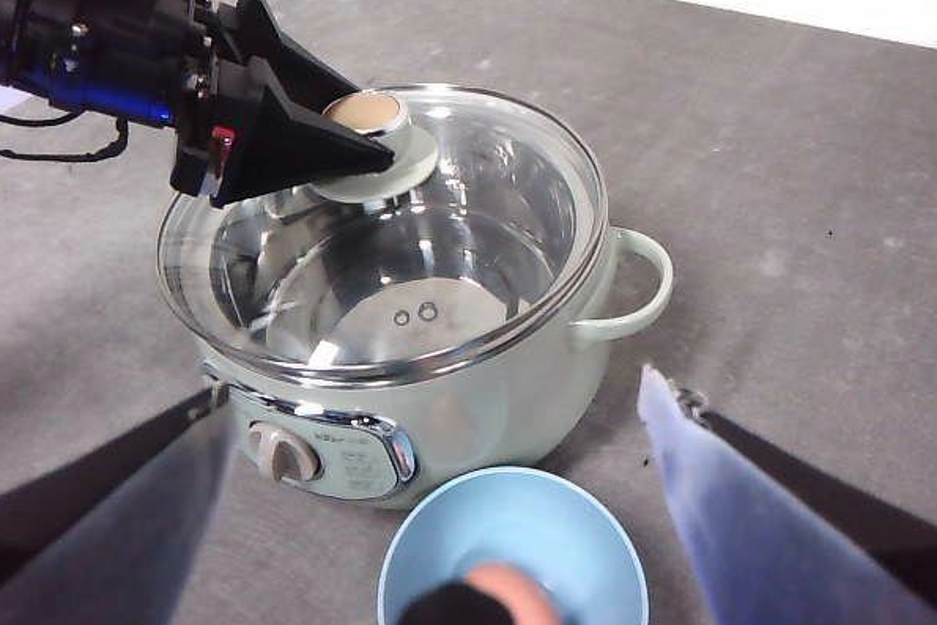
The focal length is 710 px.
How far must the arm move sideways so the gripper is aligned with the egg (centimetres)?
3.3 cm to the right to line up with the egg.
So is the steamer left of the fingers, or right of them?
The steamer? right.
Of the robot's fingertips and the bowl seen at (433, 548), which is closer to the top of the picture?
The robot's fingertips are closer to the top edge than the bowl seen at (433, 548).
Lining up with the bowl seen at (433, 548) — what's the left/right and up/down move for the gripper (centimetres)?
The offset is 0.5 cm to the left and 19.3 cm down.
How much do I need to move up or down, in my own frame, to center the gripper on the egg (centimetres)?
You need 19.1 cm down.
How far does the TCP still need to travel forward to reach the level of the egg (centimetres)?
It's 13.9 cm.
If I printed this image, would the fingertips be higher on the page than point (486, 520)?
Yes.
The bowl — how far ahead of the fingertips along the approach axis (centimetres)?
16.9 cm in the pointing direction.
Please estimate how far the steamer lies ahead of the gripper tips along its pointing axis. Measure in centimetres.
About 18.1 cm.
